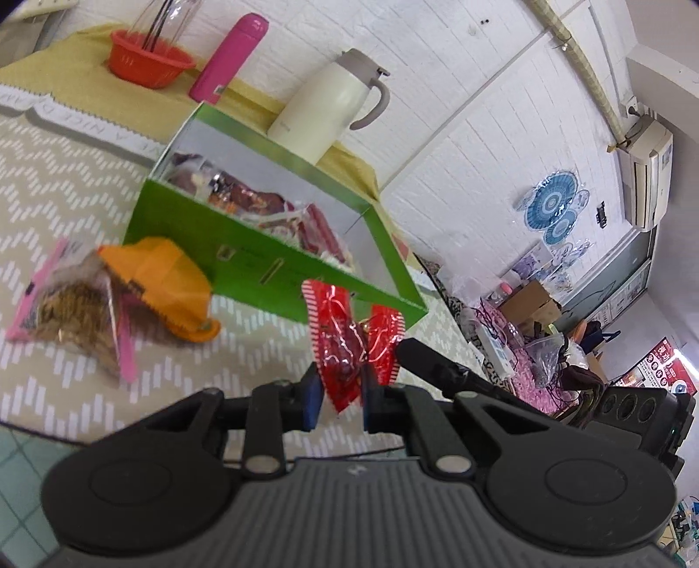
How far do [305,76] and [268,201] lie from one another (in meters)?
0.422

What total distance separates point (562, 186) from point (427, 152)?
2.317 ft

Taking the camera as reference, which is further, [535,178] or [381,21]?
[535,178]

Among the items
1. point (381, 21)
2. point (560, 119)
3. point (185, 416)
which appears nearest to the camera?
point (185, 416)

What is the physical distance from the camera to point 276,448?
0.211 feet

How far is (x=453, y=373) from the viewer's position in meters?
0.146

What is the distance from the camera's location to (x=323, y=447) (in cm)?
20.9

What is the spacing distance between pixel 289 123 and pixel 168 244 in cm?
49.9

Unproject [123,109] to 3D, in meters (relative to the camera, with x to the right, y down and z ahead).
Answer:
(-0.303, -0.232, 0.285)

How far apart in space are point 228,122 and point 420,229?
2.646 ft

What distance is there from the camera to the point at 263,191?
15.44 inches

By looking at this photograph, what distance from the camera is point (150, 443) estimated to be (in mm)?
57

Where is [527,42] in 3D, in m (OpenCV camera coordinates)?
(0.465, -0.689, 0.615)

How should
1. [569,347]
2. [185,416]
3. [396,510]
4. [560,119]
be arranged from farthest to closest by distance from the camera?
[569,347] → [560,119] → [185,416] → [396,510]

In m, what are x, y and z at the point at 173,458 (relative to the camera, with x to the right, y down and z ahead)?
(-0.040, 0.036, 0.054)

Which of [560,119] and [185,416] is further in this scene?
[560,119]

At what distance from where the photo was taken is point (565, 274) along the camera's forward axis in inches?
66.66

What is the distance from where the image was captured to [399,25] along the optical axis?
54.0 cm

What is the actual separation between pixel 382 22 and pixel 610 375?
11.635 ft

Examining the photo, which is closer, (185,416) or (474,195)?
(185,416)

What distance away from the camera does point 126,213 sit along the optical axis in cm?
20.8

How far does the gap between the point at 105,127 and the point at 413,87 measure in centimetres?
67.4

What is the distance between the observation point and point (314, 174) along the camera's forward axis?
1.302ft
